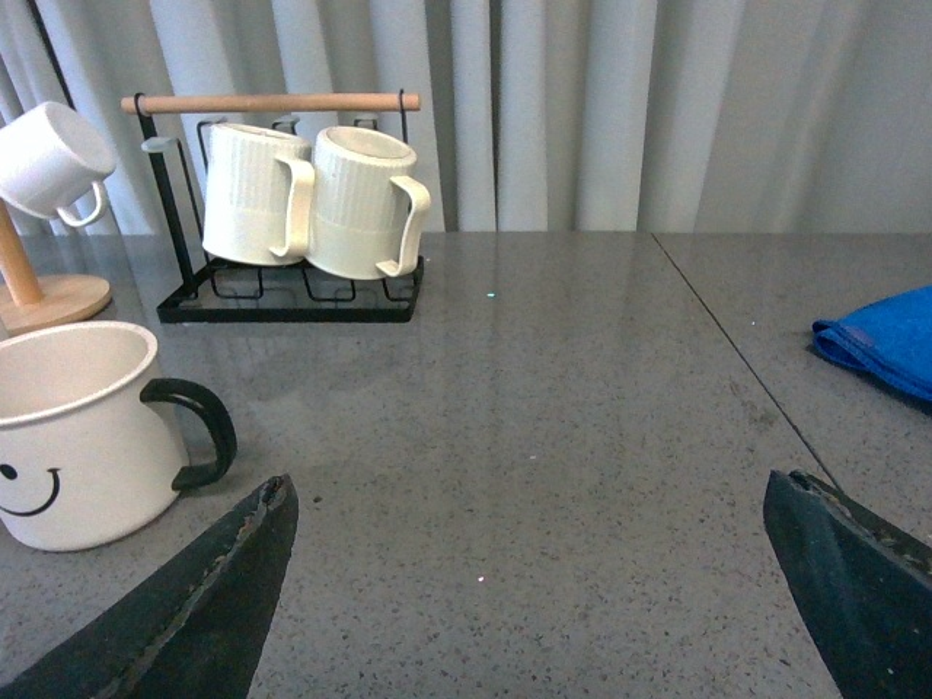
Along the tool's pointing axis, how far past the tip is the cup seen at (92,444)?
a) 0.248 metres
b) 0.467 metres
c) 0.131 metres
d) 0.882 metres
c
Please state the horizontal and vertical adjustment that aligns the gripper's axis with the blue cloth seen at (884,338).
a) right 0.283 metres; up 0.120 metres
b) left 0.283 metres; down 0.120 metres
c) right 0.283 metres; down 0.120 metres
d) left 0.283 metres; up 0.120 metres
c
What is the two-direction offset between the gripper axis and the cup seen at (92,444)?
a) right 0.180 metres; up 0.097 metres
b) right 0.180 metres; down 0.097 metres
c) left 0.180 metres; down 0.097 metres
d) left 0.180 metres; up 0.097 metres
c
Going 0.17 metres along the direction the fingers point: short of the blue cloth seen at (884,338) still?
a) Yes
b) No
a
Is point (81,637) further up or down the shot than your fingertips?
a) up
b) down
b
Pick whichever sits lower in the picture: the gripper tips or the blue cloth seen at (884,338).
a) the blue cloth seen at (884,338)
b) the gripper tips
b
